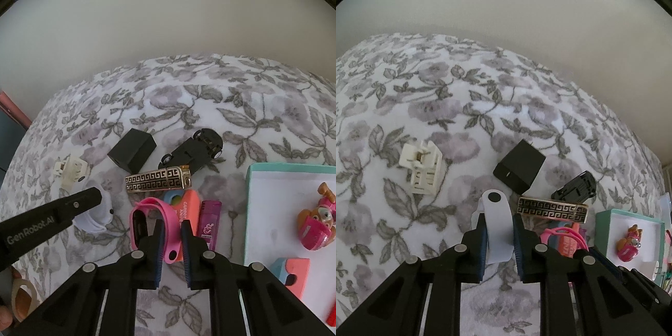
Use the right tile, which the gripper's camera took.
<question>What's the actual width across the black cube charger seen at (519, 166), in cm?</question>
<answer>Approx. 5.5 centimeters</answer>
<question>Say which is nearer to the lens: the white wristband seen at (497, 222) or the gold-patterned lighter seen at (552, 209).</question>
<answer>The white wristband</answer>
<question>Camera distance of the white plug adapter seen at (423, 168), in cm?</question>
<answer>Approx. 12.9 centimeters</answer>
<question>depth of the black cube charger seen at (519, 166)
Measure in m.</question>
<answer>Approx. 0.167 meters</answer>
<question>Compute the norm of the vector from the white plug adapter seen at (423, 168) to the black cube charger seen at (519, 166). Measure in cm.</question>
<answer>Approx. 9.7 centimeters</answer>
